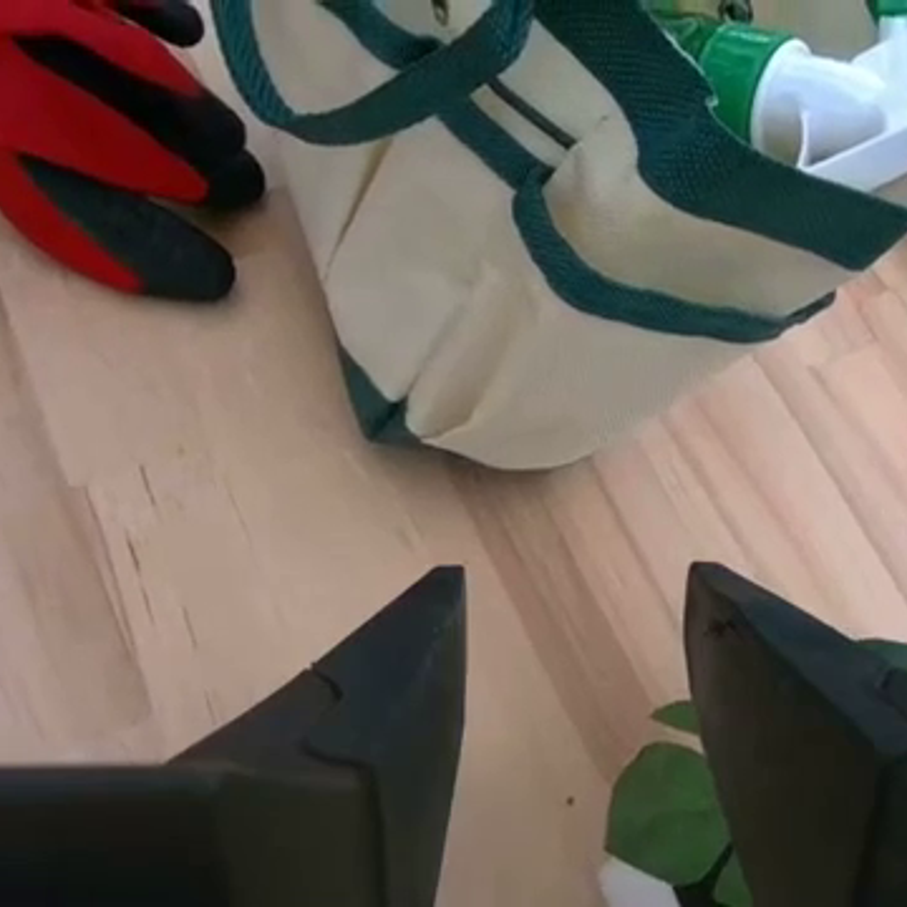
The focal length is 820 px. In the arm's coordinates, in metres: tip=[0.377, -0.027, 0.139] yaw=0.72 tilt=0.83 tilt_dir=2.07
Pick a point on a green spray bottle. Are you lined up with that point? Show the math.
Green spray bottle: at (812, 91)
Spot straight below the gripper: (417, 733)
Error right in the picture ≈ 0.064 m
Error up in the picture ≈ 0.125 m
Picture right, in the arm's axes = (cos(yaw), sin(yaw)) = (cos(0.72), sin(0.72)) = (0.752, 0.659)
Picture up, in the arm's axes = (-sin(yaw), cos(yaw)) = (-0.659, 0.752)
Move = error right · picture right + error up · picture up = 0.064 · (0.752, 0.659) + 0.125 · (-0.659, 0.752) = (-0.034, 0.136) m
Goal = tip + move = (0.377, -0.027) + (-0.034, 0.136) = (0.343, 0.109) m
Length of the move = √((-0.034)² + 0.136²) = 0.140 m
Lined up (within 0.02 m)? 0.140 ≥ 0.02, so no
